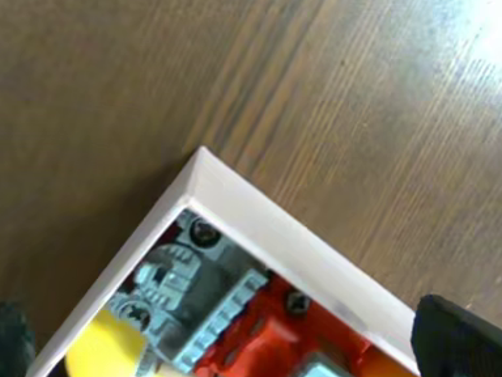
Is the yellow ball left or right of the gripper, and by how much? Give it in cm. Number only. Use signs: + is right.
-5.4
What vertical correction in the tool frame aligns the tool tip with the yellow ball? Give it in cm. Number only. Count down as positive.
8.8
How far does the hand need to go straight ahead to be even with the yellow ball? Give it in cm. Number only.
6.6
